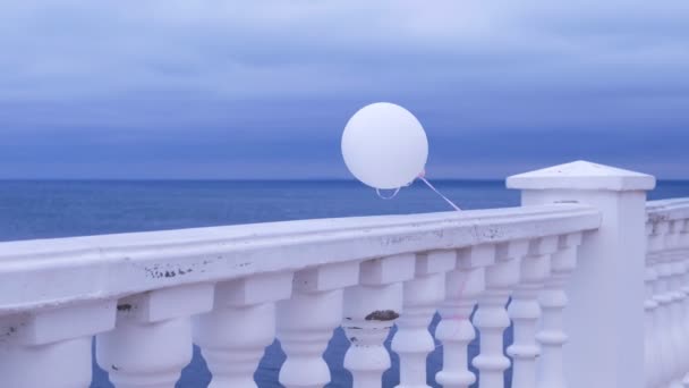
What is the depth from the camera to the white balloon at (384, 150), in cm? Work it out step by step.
Edges: (340, 145), (428, 145)
True size across the view ~ 25.9 cm
Apparent size = 428 - 340 = 88 px
Focal length ~ 900 px
Distance from the camera = focal length * true size / apparent size = 900 * 25.9 / 88 = 264.9 cm
